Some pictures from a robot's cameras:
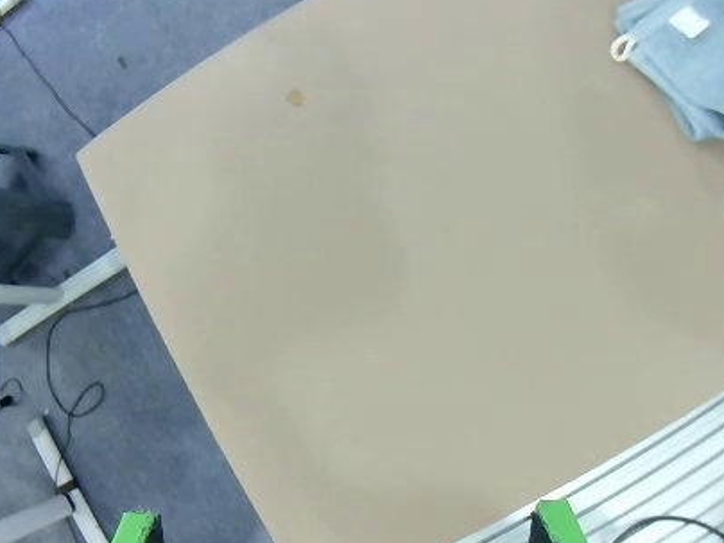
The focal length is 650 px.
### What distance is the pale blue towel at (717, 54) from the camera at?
62.0 centimetres

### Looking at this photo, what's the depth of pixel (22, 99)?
176.1 centimetres

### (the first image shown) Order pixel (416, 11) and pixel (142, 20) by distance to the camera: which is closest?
pixel (416, 11)

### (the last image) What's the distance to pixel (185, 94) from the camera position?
71.3 centimetres

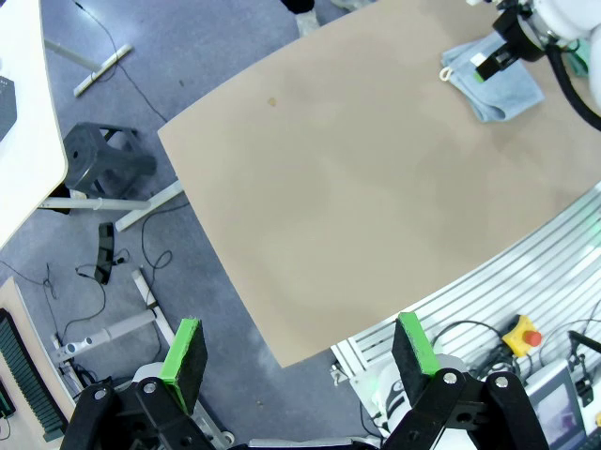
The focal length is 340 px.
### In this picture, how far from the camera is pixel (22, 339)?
82.9 centimetres

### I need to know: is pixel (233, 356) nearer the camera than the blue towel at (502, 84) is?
no

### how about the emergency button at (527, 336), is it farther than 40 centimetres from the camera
yes

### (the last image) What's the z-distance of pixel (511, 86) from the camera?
58.3 centimetres

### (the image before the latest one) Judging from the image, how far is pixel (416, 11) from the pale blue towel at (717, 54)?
33.8 centimetres

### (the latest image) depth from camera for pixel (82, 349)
102.2 centimetres

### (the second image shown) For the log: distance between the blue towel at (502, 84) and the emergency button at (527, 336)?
57.1 centimetres

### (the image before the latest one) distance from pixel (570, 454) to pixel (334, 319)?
28.0 centimetres

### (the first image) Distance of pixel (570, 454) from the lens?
62.0 centimetres

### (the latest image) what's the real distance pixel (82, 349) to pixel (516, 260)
141.6 centimetres

